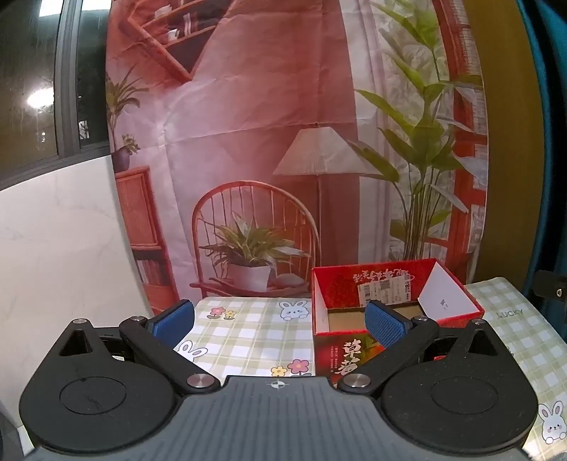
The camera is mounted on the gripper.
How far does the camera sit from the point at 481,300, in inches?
I'd say 21 in.

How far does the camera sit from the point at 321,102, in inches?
Close to 23 in.

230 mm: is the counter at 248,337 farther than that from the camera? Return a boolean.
True

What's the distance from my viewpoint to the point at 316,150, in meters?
Maybe 0.64 m.

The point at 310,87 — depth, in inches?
Estimated at 23 in.

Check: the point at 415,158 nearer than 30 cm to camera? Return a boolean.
False

